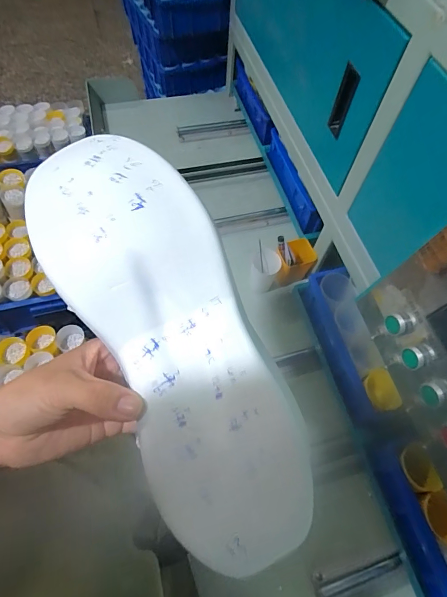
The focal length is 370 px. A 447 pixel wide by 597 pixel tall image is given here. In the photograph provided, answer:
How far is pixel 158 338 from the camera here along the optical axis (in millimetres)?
256

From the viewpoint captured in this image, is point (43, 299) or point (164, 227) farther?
point (43, 299)

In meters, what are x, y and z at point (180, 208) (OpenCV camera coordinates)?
(-0.031, -0.065, 0.256)

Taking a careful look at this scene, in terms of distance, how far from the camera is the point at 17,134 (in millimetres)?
1227

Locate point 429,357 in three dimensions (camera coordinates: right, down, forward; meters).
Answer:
(0.247, 0.069, 0.443)

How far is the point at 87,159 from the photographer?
26.3 centimetres

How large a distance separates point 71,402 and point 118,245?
0.339 feet

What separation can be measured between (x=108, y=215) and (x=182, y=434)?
0.490ft

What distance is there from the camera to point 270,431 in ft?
0.781

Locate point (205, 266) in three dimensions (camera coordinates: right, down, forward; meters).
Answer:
(-0.013, -0.024, 0.257)

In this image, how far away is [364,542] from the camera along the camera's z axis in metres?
0.645

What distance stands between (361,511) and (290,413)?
1.813 ft

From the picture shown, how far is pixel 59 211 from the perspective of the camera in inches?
10.04

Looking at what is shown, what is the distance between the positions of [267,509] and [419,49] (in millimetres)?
468

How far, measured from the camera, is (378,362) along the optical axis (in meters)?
0.641

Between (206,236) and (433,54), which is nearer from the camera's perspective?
(206,236)

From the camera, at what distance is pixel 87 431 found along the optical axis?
0.283 m

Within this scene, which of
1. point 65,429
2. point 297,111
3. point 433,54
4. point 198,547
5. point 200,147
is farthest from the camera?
point 200,147

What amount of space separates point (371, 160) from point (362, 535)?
608 millimetres

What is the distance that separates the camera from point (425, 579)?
58.1 centimetres

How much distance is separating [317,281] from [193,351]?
499mm

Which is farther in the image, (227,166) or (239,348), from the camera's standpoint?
(227,166)

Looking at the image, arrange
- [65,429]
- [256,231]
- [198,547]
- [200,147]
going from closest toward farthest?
[198,547], [65,429], [256,231], [200,147]
